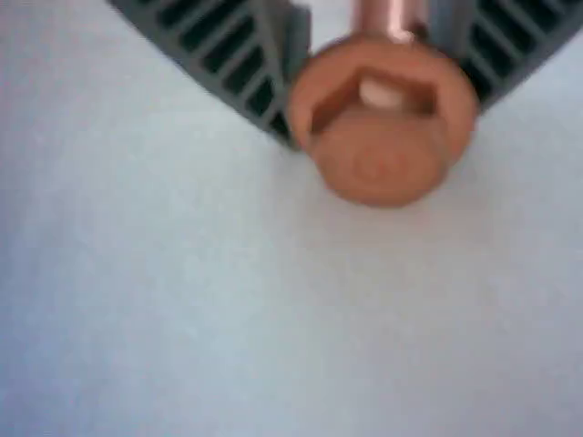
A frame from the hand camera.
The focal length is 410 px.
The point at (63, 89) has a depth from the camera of 9.9 centimeters.
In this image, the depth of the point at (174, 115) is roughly 10.1 centimeters.
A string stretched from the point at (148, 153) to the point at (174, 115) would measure 1.3 centimeters.
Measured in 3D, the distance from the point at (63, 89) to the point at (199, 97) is 3.3 centimeters.
